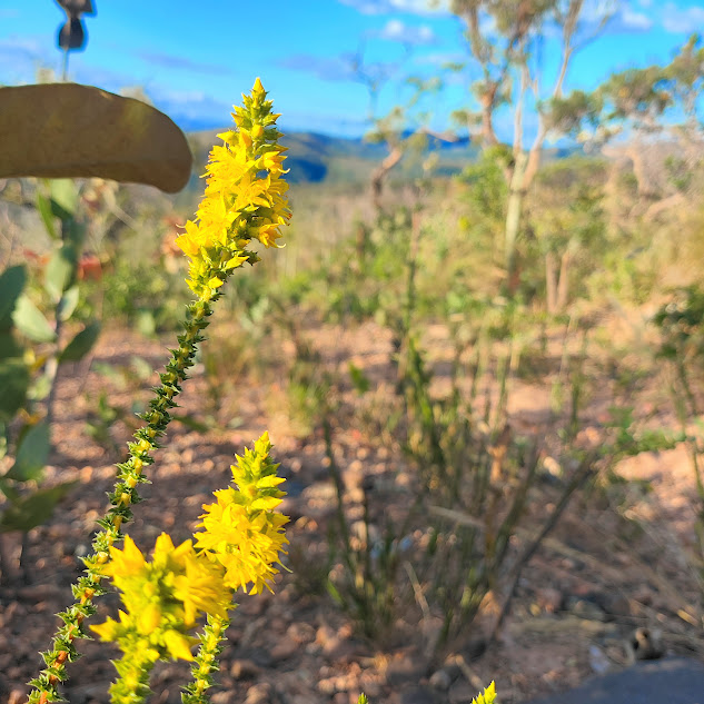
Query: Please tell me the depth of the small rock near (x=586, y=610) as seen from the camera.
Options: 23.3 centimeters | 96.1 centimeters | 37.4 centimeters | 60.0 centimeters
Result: 96.1 centimeters
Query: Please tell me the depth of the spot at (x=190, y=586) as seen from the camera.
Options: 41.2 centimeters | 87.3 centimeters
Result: 41.2 centimeters
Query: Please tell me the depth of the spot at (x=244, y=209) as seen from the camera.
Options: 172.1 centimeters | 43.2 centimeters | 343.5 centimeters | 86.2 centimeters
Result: 43.2 centimeters
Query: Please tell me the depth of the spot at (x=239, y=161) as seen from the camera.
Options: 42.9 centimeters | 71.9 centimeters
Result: 42.9 centimeters
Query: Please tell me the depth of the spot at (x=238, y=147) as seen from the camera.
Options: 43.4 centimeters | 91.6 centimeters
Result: 43.4 centimeters
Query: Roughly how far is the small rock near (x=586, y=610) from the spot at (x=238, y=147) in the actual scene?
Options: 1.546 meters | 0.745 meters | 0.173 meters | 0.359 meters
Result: 0.745 meters
